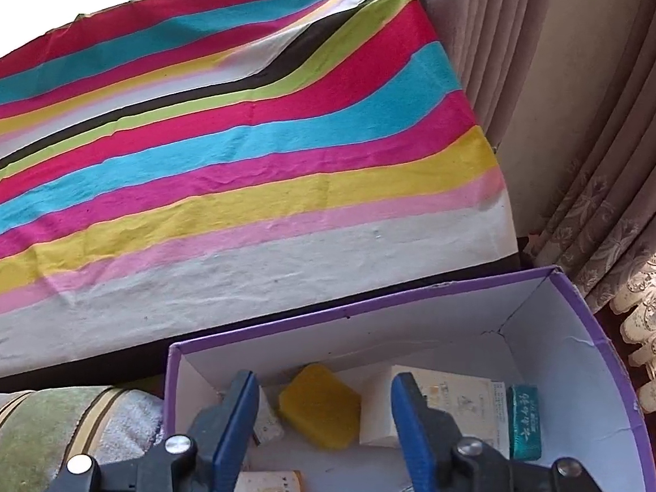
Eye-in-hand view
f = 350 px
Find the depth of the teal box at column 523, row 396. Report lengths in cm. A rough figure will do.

26 cm

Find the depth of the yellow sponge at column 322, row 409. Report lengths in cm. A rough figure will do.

26 cm

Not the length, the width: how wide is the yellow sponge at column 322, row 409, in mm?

67 mm

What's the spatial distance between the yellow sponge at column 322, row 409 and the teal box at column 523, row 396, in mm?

179 mm

